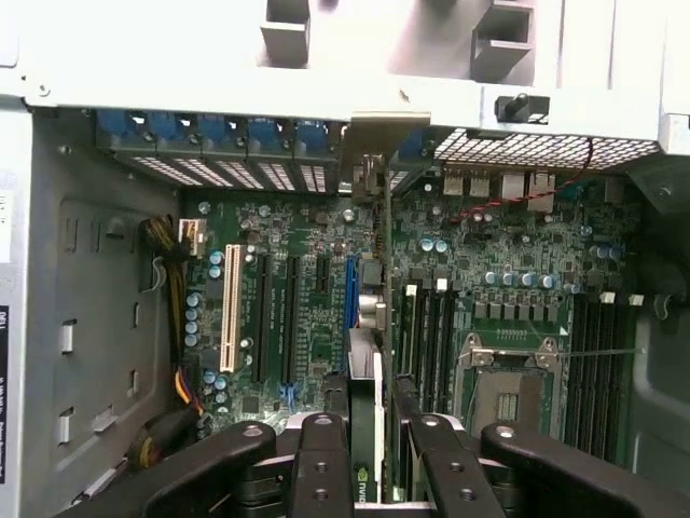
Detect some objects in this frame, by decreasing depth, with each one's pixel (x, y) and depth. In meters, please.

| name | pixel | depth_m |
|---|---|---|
| green computer motherboard | [507, 312] | 0.293 |
| black cable bundle | [159, 232] | 0.226 |

